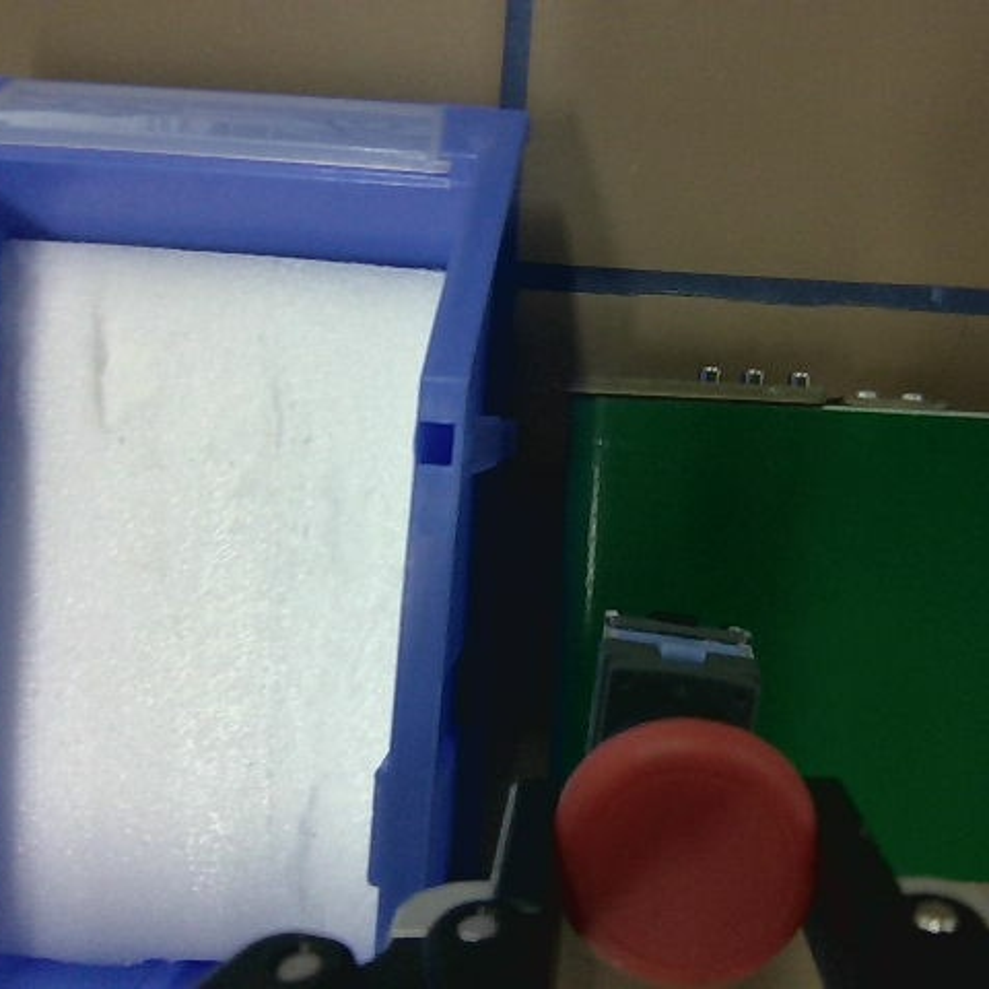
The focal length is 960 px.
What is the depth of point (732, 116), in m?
0.385
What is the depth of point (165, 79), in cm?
38.2
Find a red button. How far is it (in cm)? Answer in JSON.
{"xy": [685, 823], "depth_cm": 14.3}
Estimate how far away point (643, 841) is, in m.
0.143
